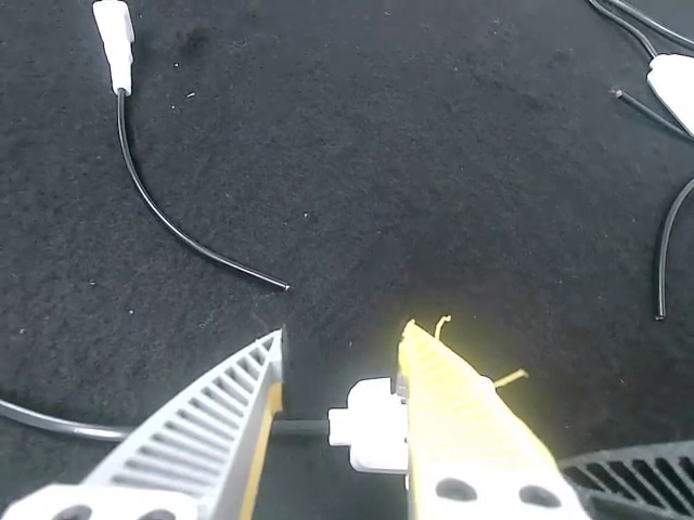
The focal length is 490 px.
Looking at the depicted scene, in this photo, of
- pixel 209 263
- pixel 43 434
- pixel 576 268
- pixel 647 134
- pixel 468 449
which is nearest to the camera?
pixel 468 449

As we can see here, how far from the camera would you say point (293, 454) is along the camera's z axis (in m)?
0.17

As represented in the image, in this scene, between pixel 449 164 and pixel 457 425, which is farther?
pixel 449 164

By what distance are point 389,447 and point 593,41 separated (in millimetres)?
278

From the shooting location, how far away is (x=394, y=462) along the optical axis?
158mm

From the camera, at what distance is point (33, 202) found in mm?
195

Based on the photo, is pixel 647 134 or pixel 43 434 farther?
pixel 647 134

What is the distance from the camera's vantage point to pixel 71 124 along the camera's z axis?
21.4 centimetres

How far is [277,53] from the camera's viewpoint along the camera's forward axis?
25.4cm

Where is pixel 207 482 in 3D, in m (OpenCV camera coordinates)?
(-0.019, 0.035, 0.076)

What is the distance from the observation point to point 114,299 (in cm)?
18.3

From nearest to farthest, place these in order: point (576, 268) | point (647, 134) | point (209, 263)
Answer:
1. point (209, 263)
2. point (576, 268)
3. point (647, 134)

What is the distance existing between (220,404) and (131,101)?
0.18m

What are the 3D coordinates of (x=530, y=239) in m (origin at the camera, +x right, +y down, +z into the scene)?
(0.090, -0.006, 0.227)

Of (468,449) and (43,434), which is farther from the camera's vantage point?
(43,434)

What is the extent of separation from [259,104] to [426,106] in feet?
0.28

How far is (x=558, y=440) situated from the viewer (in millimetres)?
187

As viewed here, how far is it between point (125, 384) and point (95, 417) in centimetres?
1.3

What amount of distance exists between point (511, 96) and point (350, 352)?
172mm

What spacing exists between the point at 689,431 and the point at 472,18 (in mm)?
239

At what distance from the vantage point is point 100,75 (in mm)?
228

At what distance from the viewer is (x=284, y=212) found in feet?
0.69

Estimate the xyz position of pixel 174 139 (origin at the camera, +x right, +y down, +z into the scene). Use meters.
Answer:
(-0.071, -0.050, 0.219)
